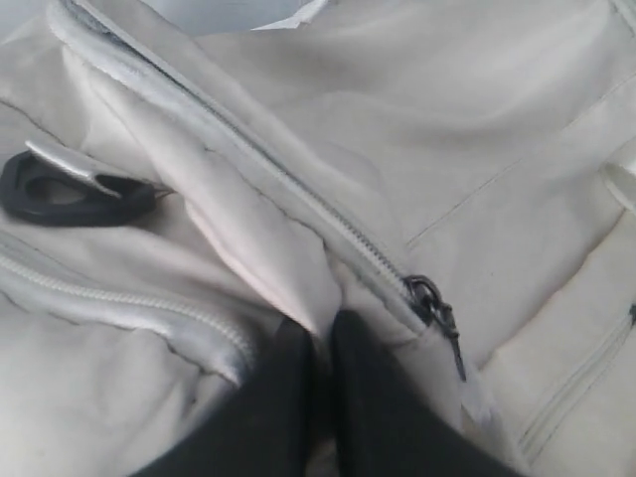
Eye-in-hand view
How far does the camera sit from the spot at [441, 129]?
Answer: around 258 mm
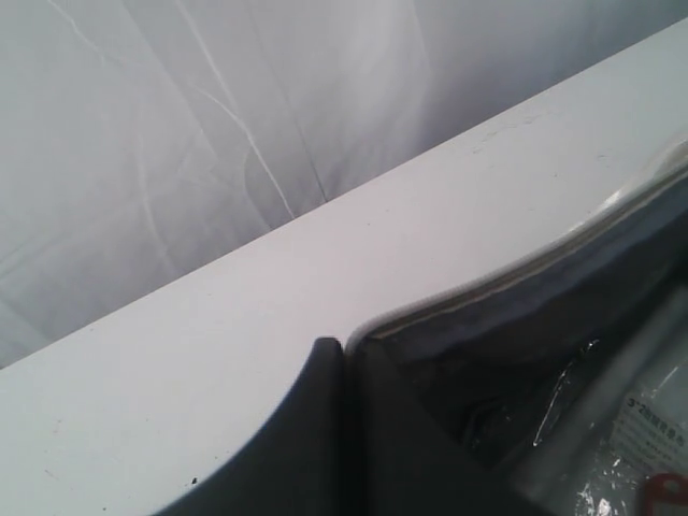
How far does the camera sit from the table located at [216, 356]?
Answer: around 499 mm
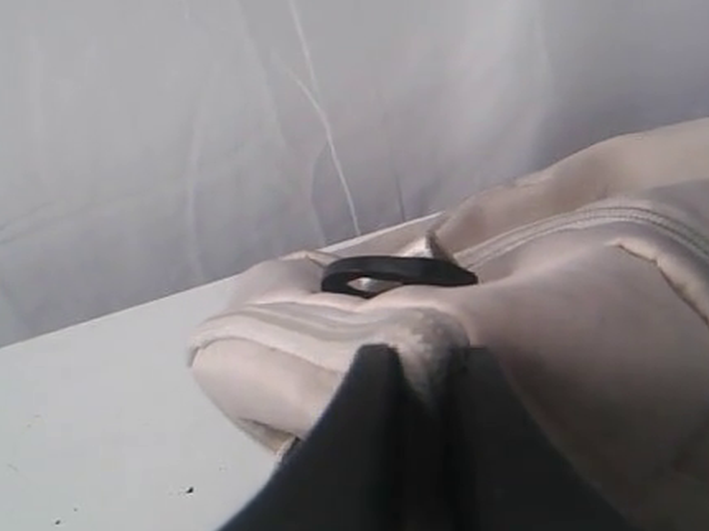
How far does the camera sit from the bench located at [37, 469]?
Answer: around 583 mm
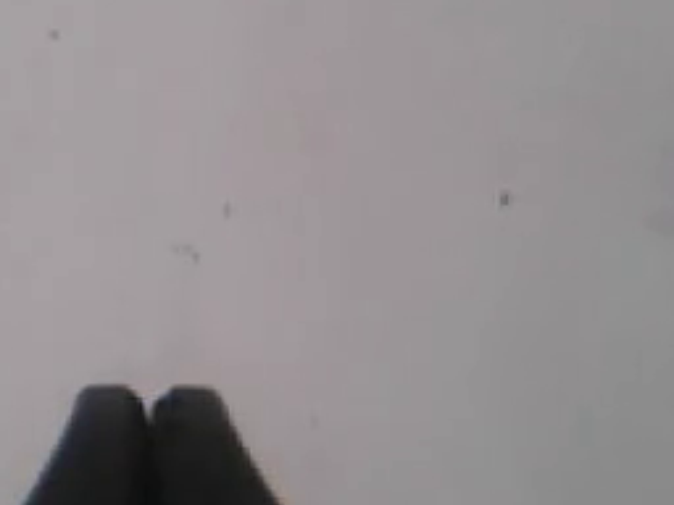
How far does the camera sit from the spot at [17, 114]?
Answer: around 342 mm
